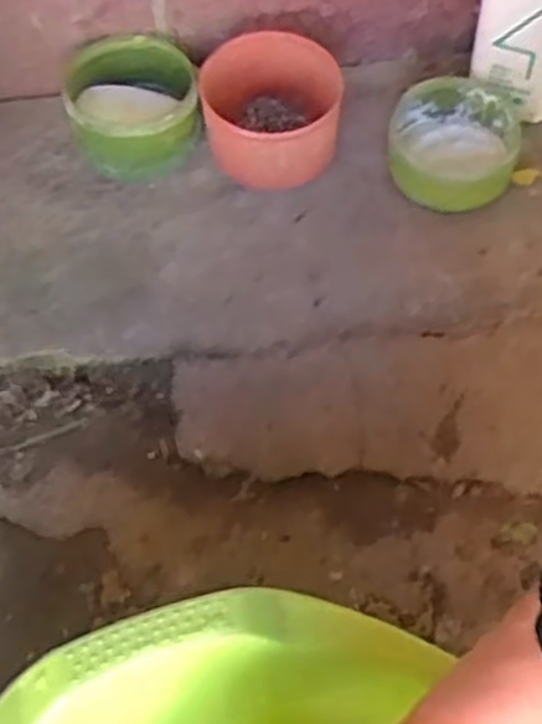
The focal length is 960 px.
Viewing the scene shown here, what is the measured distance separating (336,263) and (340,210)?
52 mm

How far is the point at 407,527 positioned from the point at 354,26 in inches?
16.37

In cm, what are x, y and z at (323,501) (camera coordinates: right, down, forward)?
(3.5, 9.3, 64.8)

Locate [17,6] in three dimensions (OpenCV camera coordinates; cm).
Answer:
(-19.4, -27.4, 74.1)

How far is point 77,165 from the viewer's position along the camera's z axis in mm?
771

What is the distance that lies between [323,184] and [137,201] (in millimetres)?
148

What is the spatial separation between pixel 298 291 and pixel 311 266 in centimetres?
2.5

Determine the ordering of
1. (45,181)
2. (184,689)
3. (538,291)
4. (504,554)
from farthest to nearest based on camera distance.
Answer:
(45,181), (538,291), (504,554), (184,689)

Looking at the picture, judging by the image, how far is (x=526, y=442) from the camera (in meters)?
0.655

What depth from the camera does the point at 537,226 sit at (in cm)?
72.8

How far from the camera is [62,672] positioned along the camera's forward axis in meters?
0.459

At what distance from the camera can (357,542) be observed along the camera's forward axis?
2.092 ft

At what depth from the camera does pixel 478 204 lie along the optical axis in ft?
2.408

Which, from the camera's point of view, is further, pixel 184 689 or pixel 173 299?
pixel 173 299

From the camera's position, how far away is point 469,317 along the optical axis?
2.271 feet

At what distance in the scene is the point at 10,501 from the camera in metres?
0.669

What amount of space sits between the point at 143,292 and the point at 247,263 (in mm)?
80

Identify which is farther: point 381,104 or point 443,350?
point 381,104

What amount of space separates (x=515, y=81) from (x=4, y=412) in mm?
462

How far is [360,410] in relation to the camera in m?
0.665

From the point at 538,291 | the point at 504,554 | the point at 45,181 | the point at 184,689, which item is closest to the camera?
the point at 184,689

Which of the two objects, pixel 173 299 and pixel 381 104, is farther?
pixel 381 104

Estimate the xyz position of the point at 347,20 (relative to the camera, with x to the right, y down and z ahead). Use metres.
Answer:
(0.063, -0.283, 0.775)
